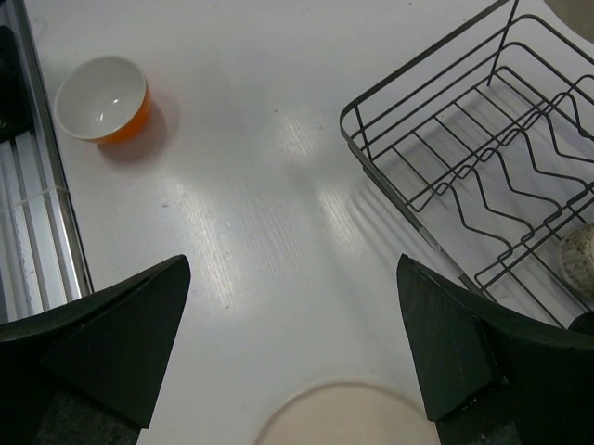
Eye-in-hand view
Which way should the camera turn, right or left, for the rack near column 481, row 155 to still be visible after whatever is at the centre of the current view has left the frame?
right

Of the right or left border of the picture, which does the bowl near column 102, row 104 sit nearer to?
left

